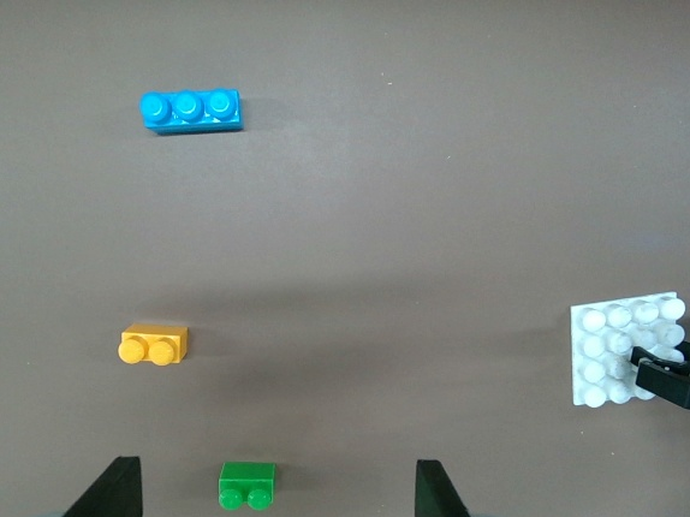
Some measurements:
Question: From this vantage point, how far off is the yellow block @ x=155, y=343?
Answer: 48.6 cm or so.

Question: Estimate the actual length of the yellow block @ x=155, y=343.
Answer: Somewhere around 6.8 cm.

Question: Quick check: width of the green brick @ x=243, y=481?
Answer: Best guess: 4.4 cm.

Question: How far does the green brick @ x=243, y=481 extend at its longest?
Answer: It measures roughly 6.2 cm.

Question: What's the camera depth reading for the green brick @ x=243, y=481?
Answer: The camera is 53.6 cm from the green brick @ x=243, y=481.

